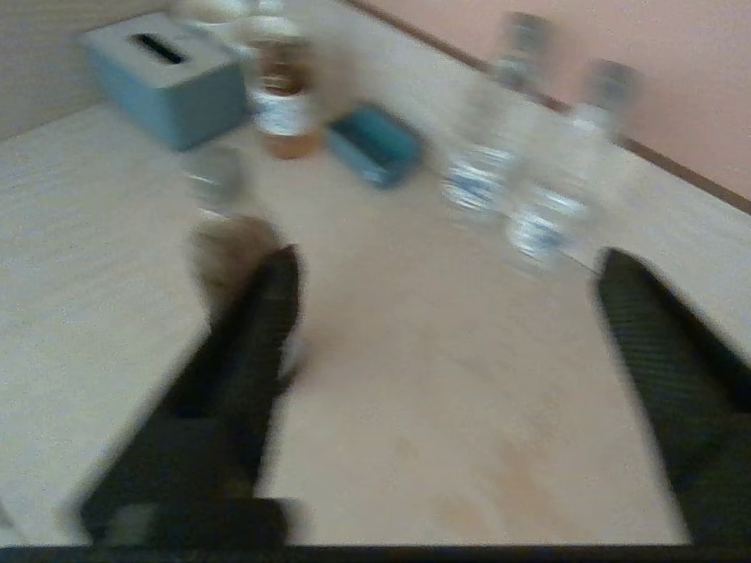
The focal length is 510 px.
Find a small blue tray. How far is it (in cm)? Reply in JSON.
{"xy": [373, 143], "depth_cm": 62.9}
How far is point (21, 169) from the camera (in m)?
0.567
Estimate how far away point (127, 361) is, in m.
0.438
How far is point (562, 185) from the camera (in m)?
0.450
